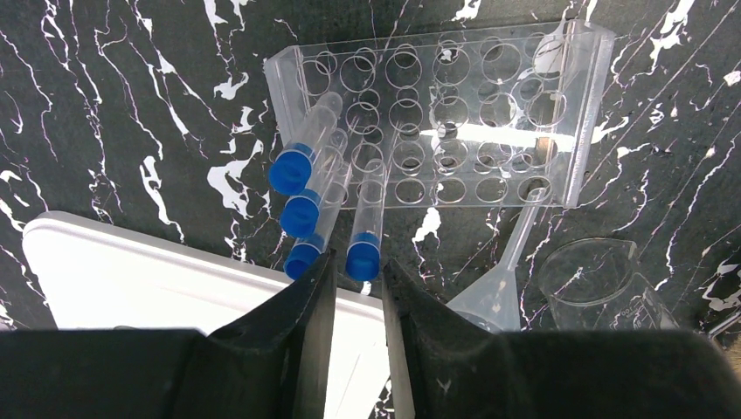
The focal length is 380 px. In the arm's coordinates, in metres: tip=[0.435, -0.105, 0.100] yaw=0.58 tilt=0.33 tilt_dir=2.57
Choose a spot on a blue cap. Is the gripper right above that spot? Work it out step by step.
Blue cap: pixel (304, 253)
Spot straight below the gripper: (357, 258)
Error right in the picture ~ -0.019 m
Error up in the picture ~ 0.006 m
Picture right, in the arm's axes = (cos(yaw), sin(yaw)) = (cos(0.58), sin(0.58)) = (0.836, 0.548)
Picture up, in the arm's axes = (-sin(yaw), cos(yaw)) = (-0.548, 0.836)
Move = error right * picture right + error up * picture up = -0.019 * (0.836, 0.548) + 0.006 * (-0.548, 0.836) = (-0.019, -0.005) m
Goal = tip + move = (0.435, -0.105) + (-0.019, -0.005) = (0.416, -0.110) m
Distance to move = sqrt((-0.019)**2 + (-0.005)**2) = 0.01965 m
Lined up (within 0.02 m)? 0.01965 < 0.02, so yes
